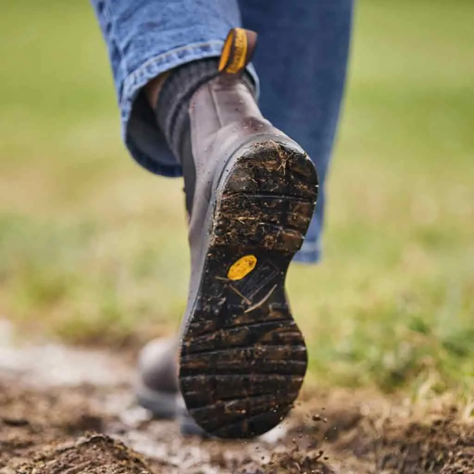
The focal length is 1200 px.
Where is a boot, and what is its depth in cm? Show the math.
Position in the image: (243, 259)
Edges: (240, 435), (243, 32)
Size in the image = √((243 − 240)² + (435 − 32)²) = 403 px
Real size ≈ 33.6 cm
Depth = focal length × real size / size in the image = 1200 × 33.6 / 403 = 100.0 cm
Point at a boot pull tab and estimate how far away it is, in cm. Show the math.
Position in the image: (237, 51)
Edges: (226, 73), (248, 30)
Size in the image = √((248 − 226)² + (73 − 30)²) = 48 px
Real size ≈ 4.2 cm
Depth = focal length × real size / size in the image = 1200 × 4.2 / 48 = 105.0 cm
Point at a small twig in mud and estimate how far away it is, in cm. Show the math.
Position in the image: (261, 300)
Edges: (244, 312), (276, 285)
Size in the image = √((276 − 244)² + (312 − 285)²) = 42 px
Real size ≈ 3.5 cm
Depth = focal length × real size / size in the image = 1200 × 3.5 / 42 = 100.0 cm
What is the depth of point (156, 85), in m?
1.07
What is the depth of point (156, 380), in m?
1.42
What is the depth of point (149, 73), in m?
1.04
